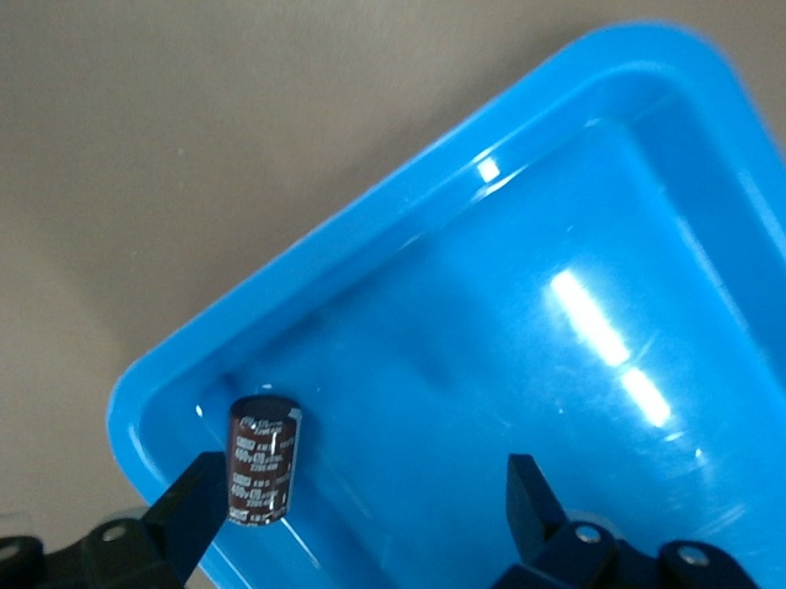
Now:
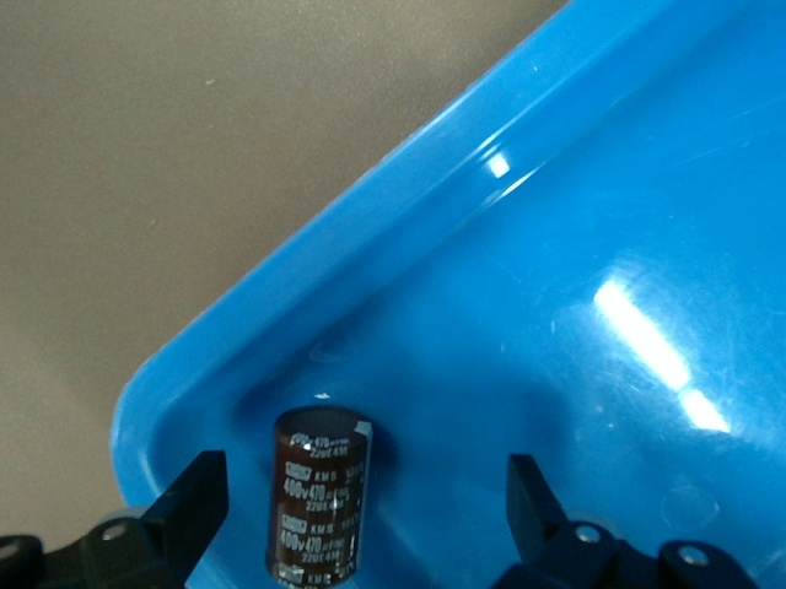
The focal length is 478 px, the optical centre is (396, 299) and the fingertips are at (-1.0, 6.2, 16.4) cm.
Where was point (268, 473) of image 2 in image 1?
[224, 442]
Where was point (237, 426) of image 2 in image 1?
[202, 408]
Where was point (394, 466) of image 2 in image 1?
[319, 440]
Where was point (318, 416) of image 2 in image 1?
[262, 404]
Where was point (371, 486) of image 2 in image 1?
[299, 454]
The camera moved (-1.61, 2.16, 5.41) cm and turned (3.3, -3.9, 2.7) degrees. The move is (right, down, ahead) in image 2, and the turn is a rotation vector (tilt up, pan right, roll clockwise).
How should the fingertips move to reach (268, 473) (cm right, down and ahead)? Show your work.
In image 1: (224, 442)
Lens distortion: small
Corrected for the turn = (224, 442) rotated by (-3.3, 3.9, -2.7) degrees = (264, 476)
Disparity in x = 264 - 268 = -4 px, too small to triangulate
Estimated depth ≈ 15.7 cm
Right of the camera = (x - centre x) · depth / focal length = (268 - 396) · 15.7 / 478 = -4.2 cm
Down from the camera = (y - centre y) · depth / focal length = (473 - 299) · 15.7 / 478 = 5.7 cm
Offset = (right, down, depth) - fingertips = (-4.2, 5.7, 15.7) - (-1.0, 6.2, 16.4) = (-3.2, -0.5, -0.7) cm
Is that point where the fingertips would close? maybe
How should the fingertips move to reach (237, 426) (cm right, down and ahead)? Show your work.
In image 1: (202, 408)
Lens distortion: small
Corrected for the turn = (202, 408) rotated by (-3.3, 3.9, -2.7) degrees = (242, 443)
Disparity in y = 443 - 426 = 17 px
Pixels from centre = 443 - 299 = 144 px
Depth = (focal length · move down - pixels from centre · move ahead) / disparity = (478 · 2.16 - 144 · 5.41) / 17 = (1032.48 - 779.04) / 17 = 253.44 / 17 = 14.9 cm
Right of the camera = (x - centre x) · depth / focal length = (237 - 396) · 14.9 / 478 = -5.0 cm
Down from the camera = (y - centre y) · depth / focal length = (426 - 299) · 14.9 / 478 = 4.0 cm
Offset = (right, down, depth) - fingertips = (-5.0, 4.0, 14.9) - (-1.0, 6.2, 16.4) = (-4.0, -2.2, -1.5) cm
Is that point where the fingertips would close? no
